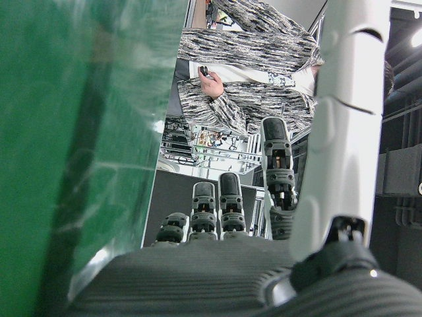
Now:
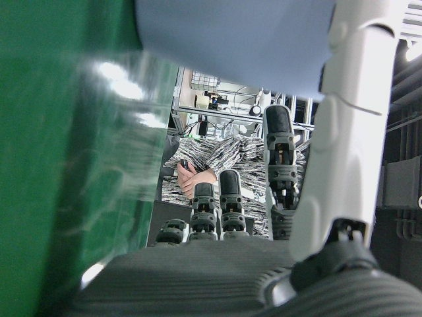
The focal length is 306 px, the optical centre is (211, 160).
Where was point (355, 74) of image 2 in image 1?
moved
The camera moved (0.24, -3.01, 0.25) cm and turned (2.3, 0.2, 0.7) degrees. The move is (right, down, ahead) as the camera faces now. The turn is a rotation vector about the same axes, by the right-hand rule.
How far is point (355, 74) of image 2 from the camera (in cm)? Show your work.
In image 1: it moved, so can't triangulate
Estimated depth ≈ 10.8 cm
